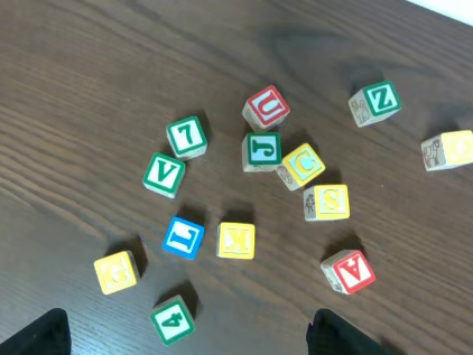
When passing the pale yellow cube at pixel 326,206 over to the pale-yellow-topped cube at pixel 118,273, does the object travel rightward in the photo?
No
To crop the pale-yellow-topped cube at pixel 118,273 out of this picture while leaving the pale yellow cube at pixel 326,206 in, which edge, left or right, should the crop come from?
Left
